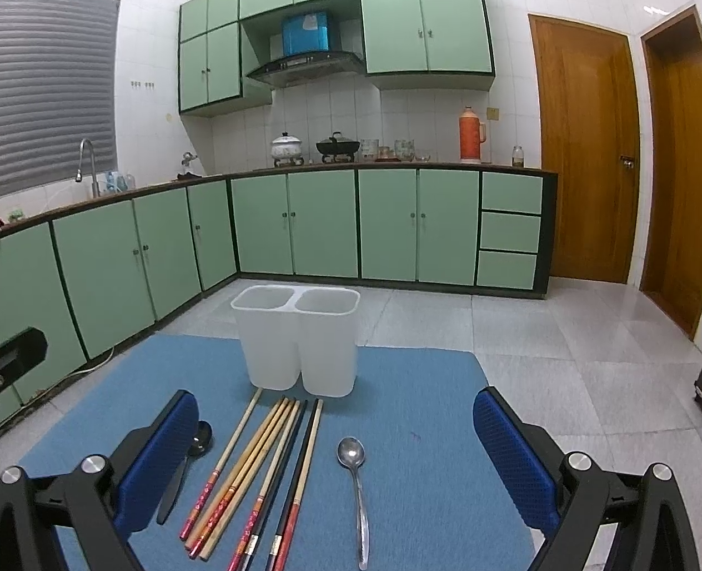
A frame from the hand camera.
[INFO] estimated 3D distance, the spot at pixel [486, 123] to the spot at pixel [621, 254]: 1.51 m.
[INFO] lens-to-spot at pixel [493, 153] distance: 2.18 m.
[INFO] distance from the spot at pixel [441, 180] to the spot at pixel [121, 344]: 1.98 m.
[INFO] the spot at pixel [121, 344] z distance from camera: 1.49 m.
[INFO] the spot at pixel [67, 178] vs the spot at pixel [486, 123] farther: The spot at pixel [486, 123].
